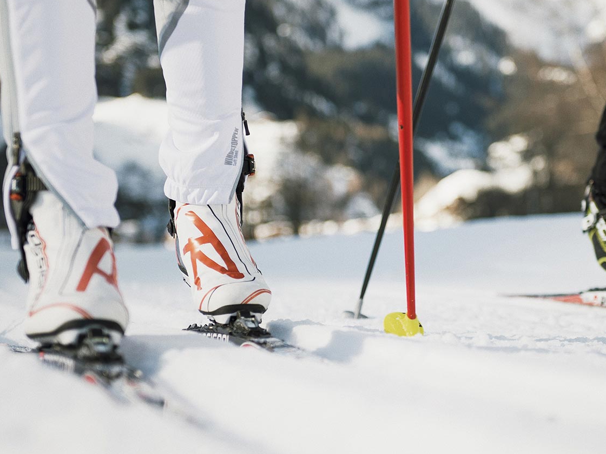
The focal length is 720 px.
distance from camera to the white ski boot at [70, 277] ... 94.7 cm
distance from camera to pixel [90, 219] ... 100.3 cm
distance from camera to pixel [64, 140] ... 98.3 cm
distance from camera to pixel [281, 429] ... 71.9 cm
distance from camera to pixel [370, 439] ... 67.3 cm
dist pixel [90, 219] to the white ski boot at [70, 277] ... 9.8 cm
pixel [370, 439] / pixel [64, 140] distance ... 62.5 cm
